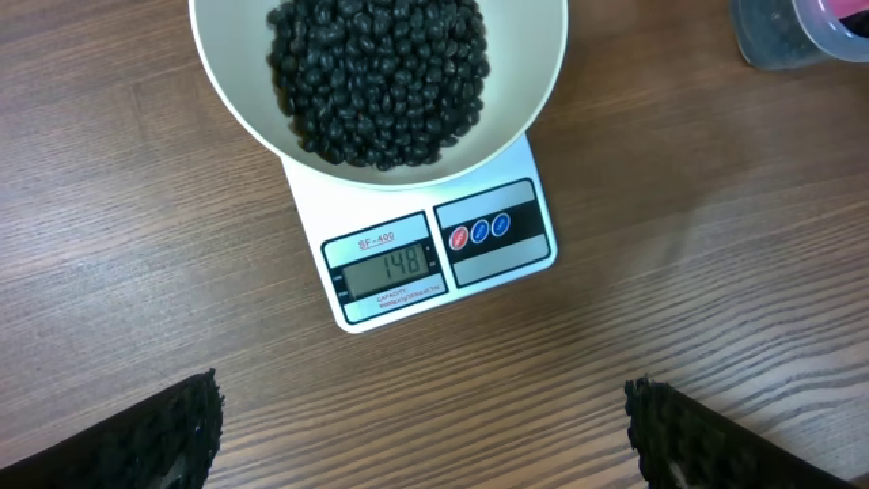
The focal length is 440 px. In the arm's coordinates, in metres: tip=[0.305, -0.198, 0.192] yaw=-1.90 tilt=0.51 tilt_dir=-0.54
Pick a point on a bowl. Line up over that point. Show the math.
Bowl: pixel (545, 82)
Going straight down, the gripper lands at: (400, 309)
Gap right in the image ≈ 0.063 m
Gap up in the image ≈ 0.115 m
Image right, in the arm's axes = (cos(yaw), sin(yaw)) = (cos(-1.90), sin(-1.90)) = (-0.323, -0.946)
Image up, in the arm's axes = (-sin(yaw), cos(yaw)) = (0.946, -0.323)
Move = gap right × image right + gap up × image up = 0.063 × (-0.323, -0.946) + 0.115 × (0.946, -0.323) = (0.088, -0.097) m
New position = tip + move = (0.305, -0.198) + (0.088, -0.097) = (0.393, -0.295) m
Length of the move = √(0.088² + (-0.097)²) = 0.131 m
Lined up before the move (within 0.02 m)? 0.131 ≥ 0.02, so no
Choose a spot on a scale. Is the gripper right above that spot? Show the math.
Scale: pixel (306, 204)
Going straight down, the gripper lands at: (400, 309)
Gap right in the image ≈ -0.058 m
Gap up in the image ≈ 0.065 m
Image right, in the arm's axes = (cos(yaw), sin(yaw)) = (cos(-1.90), sin(-1.90)) = (-0.323, -0.946)
Image up, in the arm's axes = (-sin(yaw), cos(yaw)) = (0.946, -0.323)
Move = gap right × image right + gap up × image up = -0.058 × (-0.323, -0.946) + 0.065 × (0.946, -0.323) = (0.080, 0.034) m
New position = tip + move = (0.305, -0.198) + (0.080, 0.034) = (0.385, -0.164) m
Length of the move = √(0.080² + 0.034²) = 0.087 m
Lined up (within 0.02 m)? 0.087 ≥ 0.02, so no
